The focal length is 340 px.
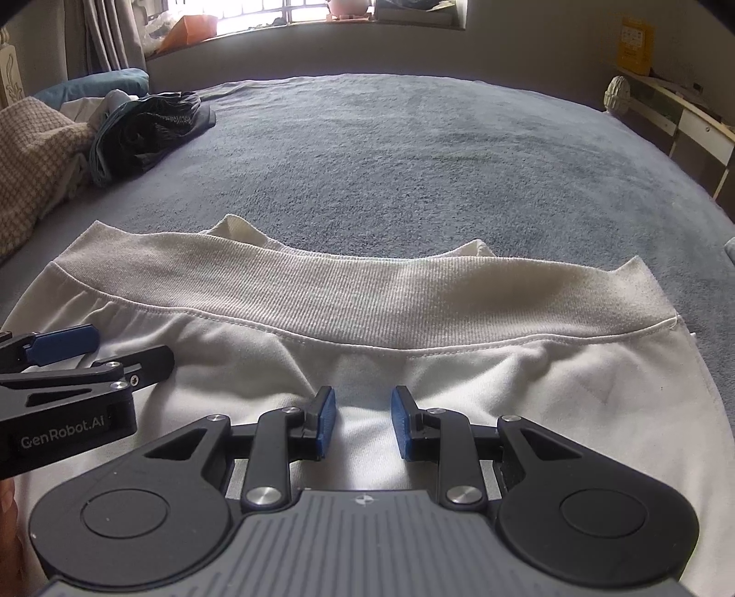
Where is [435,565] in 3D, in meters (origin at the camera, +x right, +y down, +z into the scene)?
(0.011, 0.038, 0.041)

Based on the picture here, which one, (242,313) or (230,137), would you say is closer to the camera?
(242,313)

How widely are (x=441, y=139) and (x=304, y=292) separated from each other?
0.965 ft

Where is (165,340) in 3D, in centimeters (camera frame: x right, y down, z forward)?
(-10.7, 1.3, 16.1)

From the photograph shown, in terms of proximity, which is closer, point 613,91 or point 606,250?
point 606,250

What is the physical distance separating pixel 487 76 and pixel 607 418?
1.510m

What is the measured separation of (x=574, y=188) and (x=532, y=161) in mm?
63

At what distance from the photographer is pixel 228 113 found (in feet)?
1.587

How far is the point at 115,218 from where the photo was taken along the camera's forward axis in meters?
0.274

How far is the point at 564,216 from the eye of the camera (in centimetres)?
26.5

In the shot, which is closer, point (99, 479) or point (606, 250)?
point (99, 479)

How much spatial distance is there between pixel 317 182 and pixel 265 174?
0.058 metres

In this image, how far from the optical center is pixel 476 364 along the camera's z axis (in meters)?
0.157

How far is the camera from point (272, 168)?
0.310 m

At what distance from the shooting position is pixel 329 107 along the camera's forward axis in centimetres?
46.3

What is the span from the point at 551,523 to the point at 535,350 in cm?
12.7

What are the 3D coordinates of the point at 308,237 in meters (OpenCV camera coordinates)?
(-0.040, -0.056, 0.237)

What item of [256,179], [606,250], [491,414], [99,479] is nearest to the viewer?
[99,479]

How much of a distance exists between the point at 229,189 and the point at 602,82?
1.693 meters

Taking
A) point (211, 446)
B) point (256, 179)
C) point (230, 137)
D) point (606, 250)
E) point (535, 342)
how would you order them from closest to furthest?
point (211, 446)
point (535, 342)
point (606, 250)
point (256, 179)
point (230, 137)

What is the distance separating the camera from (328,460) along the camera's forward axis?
0.391 ft

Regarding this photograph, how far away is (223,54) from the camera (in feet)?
3.412

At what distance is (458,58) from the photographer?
3.551 ft
